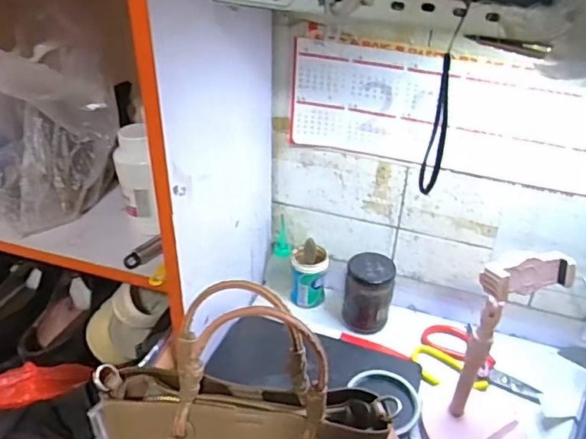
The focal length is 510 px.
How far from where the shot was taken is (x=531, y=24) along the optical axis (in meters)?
0.357

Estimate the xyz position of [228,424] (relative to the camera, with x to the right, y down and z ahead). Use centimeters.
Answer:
(-4.8, 15.5, 39.3)

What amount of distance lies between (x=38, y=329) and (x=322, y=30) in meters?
0.512

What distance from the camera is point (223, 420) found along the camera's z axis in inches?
15.52

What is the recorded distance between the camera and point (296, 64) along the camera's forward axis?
0.641 meters

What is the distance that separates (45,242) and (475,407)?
537mm

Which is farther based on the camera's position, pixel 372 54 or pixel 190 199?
pixel 372 54

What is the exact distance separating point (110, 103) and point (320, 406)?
435 mm

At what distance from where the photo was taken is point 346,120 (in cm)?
65.7

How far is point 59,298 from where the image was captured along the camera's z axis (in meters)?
0.674

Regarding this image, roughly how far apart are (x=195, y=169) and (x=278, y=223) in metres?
0.261

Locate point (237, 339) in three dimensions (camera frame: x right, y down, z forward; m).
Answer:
(-0.070, 0.155, 0.666)

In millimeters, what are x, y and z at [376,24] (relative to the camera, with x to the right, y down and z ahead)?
(98, -228, 588)

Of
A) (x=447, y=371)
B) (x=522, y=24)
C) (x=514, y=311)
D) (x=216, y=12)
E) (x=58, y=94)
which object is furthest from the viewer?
(x=514, y=311)

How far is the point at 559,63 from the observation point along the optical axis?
0.306 metres

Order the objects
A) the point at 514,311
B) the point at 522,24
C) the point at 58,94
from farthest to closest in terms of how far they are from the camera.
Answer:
the point at 514,311, the point at 58,94, the point at 522,24

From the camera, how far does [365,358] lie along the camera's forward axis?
0.631 m

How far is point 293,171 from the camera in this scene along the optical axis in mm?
727

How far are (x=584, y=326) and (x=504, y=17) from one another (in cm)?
47.8

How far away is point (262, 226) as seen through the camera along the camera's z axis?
0.737 metres

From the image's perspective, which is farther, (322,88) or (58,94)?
(322,88)

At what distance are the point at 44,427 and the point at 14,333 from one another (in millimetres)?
127

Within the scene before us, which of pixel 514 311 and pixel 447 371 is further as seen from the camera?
pixel 514 311
